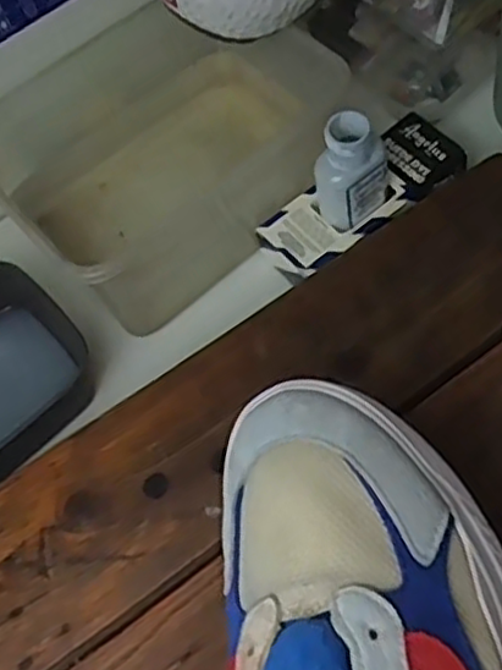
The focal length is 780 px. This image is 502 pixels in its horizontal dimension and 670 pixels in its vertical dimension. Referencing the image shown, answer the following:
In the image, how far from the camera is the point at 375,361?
1.444 feet

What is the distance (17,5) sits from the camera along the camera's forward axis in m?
0.476

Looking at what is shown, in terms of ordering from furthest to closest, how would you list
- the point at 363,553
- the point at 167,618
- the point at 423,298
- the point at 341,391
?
1. the point at 423,298
2. the point at 167,618
3. the point at 341,391
4. the point at 363,553

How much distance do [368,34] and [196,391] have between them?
329mm

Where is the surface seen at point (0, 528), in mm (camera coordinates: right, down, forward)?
(-127, 98, 429)

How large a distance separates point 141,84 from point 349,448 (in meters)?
0.350

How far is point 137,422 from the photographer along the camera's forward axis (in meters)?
0.439

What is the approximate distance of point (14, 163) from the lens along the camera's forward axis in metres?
0.530

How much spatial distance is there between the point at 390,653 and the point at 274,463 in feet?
0.263

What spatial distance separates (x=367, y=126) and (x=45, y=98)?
0.737 ft

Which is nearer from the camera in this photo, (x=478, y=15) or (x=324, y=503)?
(x=324, y=503)

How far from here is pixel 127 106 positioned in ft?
1.811

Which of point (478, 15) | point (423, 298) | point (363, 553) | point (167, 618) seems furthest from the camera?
point (478, 15)

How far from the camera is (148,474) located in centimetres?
42.9

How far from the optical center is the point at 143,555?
41.5 centimetres

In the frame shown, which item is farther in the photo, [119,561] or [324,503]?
[119,561]

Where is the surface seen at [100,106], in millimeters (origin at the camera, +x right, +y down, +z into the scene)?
(-103, -158, 546)

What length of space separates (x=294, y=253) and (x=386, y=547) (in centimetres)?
23.9

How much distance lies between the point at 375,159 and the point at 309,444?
0.716 ft

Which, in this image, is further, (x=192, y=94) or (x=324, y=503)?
(x=192, y=94)

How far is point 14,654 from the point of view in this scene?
1.330ft

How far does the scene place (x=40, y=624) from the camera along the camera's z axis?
40.9 cm

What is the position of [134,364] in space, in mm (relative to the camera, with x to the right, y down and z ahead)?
(-72, 18, 510)
